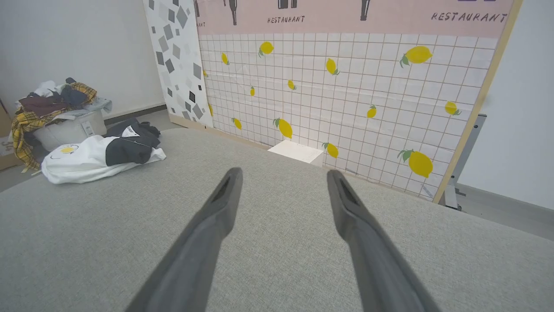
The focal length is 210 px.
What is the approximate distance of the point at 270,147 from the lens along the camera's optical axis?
1.121 meters

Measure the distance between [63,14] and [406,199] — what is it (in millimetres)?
2008

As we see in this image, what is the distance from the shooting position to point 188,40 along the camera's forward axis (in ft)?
3.822

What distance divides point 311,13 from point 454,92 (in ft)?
1.722

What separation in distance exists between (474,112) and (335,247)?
634 mm

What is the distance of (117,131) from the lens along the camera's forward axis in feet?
1.569

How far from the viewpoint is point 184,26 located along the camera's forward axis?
44.91 inches

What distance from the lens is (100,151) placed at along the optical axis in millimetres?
390

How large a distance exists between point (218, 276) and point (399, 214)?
0.841ft

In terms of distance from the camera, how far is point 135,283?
223mm

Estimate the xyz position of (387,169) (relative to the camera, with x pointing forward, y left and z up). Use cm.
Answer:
(80.4, -42.0, -5.3)

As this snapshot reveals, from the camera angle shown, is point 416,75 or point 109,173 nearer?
point 109,173

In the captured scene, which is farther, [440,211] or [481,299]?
[440,211]

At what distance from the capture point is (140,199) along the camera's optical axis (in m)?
0.345

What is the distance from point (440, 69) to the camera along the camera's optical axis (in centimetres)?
59.8

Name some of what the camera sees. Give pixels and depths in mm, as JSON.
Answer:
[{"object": "garment", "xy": [100, 158], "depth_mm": 391}]

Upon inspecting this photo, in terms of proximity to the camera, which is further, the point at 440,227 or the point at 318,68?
the point at 318,68

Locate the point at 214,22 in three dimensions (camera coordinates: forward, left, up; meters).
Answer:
(1.013, 0.296, 0.636)
